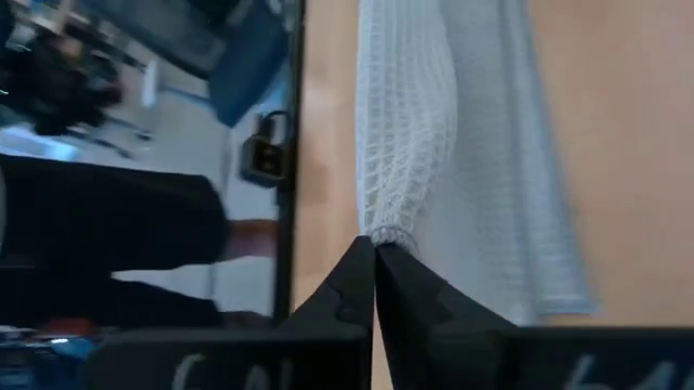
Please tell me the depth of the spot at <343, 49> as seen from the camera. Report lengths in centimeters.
41.9 cm
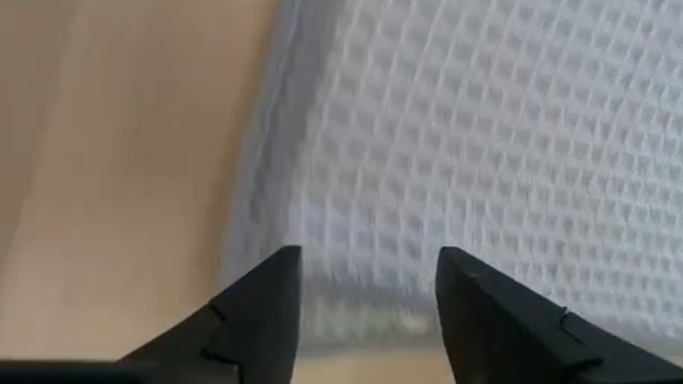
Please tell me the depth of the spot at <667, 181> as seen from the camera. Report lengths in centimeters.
16.6 cm
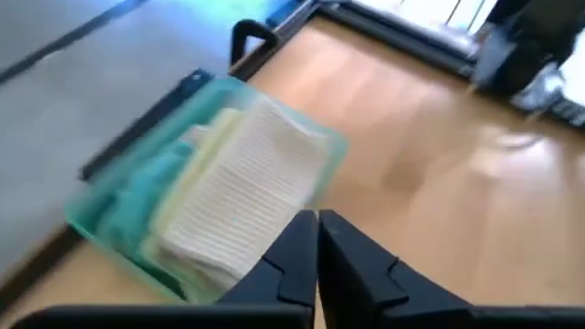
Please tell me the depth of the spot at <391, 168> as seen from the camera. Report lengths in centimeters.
53.0 cm
